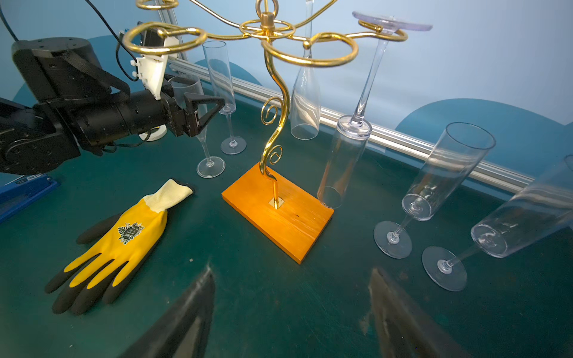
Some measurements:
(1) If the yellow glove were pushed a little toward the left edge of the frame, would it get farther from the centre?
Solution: yes
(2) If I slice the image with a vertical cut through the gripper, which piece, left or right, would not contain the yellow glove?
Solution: right
